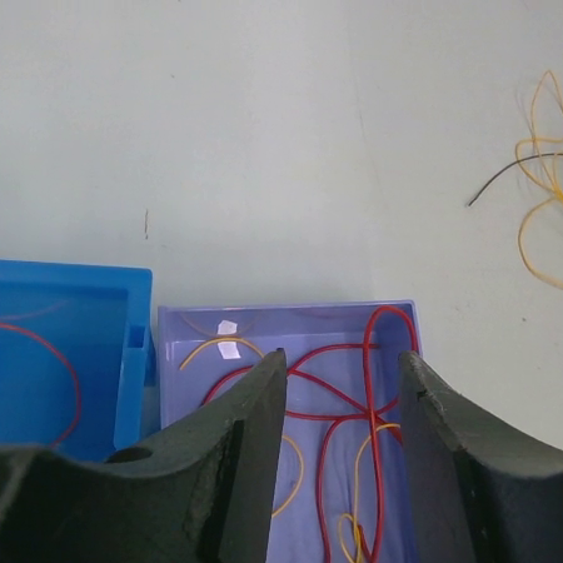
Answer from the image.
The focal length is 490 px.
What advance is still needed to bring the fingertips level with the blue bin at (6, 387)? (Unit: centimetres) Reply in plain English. Looking down the gripper's axis, the fingertips are behind the blue bin at (6, 387) by 7.5 centimetres.
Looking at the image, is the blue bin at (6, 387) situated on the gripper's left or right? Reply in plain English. To reach the blue bin at (6, 387), the hand has to go left.
